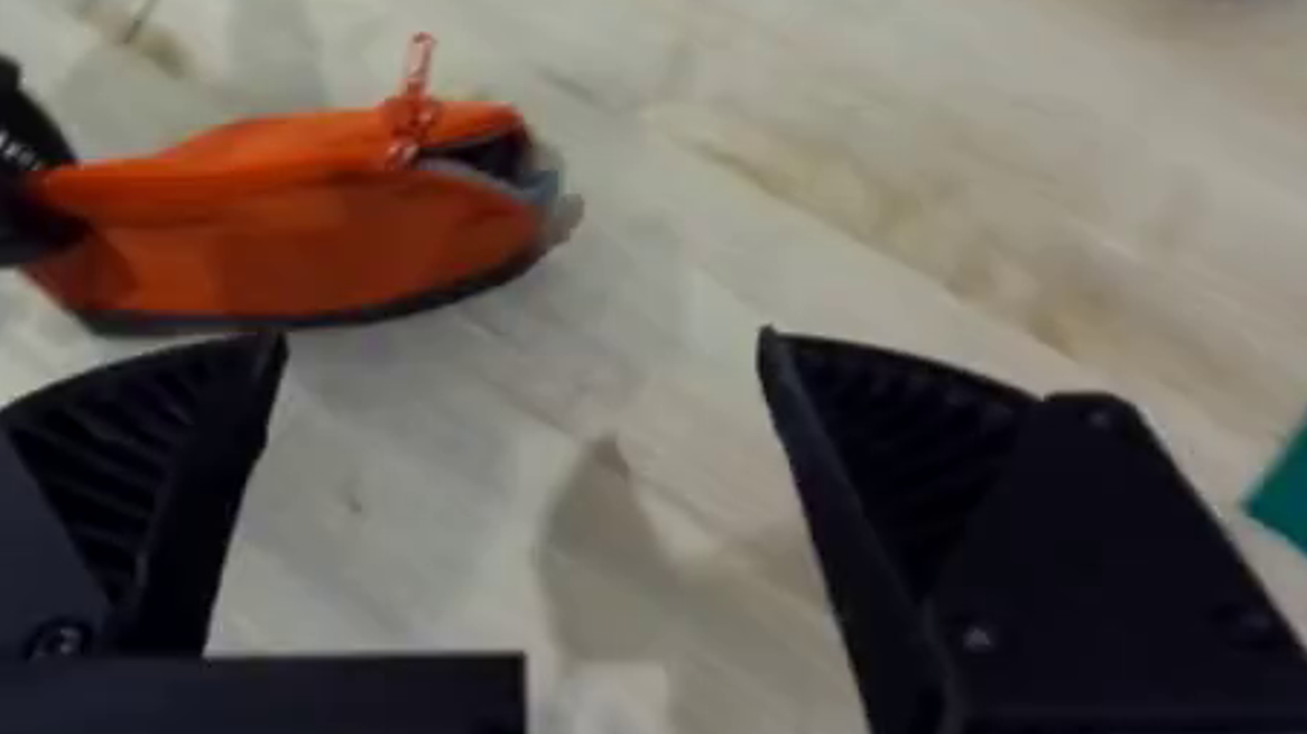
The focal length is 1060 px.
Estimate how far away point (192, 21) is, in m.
0.531
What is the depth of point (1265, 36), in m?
0.431
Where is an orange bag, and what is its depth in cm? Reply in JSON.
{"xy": [316, 218], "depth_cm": 41.0}
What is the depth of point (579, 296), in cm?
46.2
